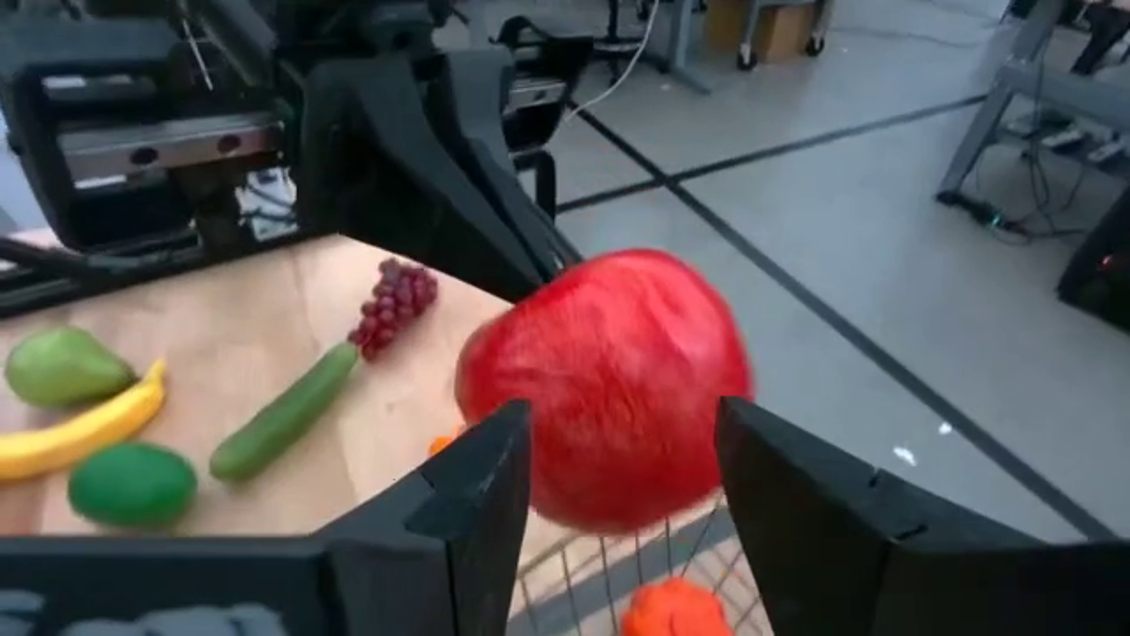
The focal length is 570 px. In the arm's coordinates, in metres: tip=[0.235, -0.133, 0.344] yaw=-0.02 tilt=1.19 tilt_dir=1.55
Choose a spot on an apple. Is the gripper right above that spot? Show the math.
Apple: at (606, 384)
Going straight down, the gripper lands at: (611, 511)
Gap right in the picture ≈ -0.001 m
Gap up in the picture ≈ 0.020 m
Picture right, in the arm's axes = (cos(yaw), sin(yaw)) = (cos(-0.02), sin(-0.02)) = (1.000, -0.020)
Picture up, in the arm's axes = (-sin(yaw), cos(yaw)) = (0.020, 1.000)
Move = gap right * picture right + gap up * picture up = -0.001 * (1.000, -0.020) + 0.020 * (0.020, 1.000) = (-0.001, 0.020) m
New position = tip + move = (0.235, -0.133) + (-0.001, 0.020) = (0.234, -0.113) m
Length of the move = sqrt((-0.001)^2 + 0.020^2) = 0.02002 m
Lined up (within 0.02 m)? 0.02002 >= 0.02, so no
